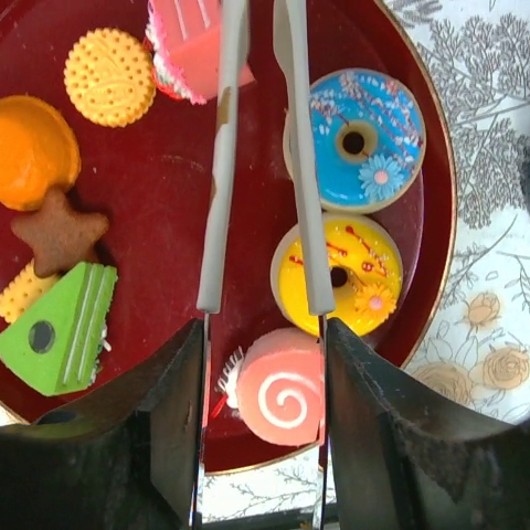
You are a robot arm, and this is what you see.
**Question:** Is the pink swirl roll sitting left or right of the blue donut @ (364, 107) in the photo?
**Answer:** left

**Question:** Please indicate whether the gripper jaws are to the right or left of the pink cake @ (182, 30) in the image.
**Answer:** right

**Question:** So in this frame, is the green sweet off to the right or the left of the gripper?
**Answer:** left

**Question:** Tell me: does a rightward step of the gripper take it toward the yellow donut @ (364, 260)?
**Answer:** yes

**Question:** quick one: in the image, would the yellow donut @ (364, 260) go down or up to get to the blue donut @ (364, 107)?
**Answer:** up

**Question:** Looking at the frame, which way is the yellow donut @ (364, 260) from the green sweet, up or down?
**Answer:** up

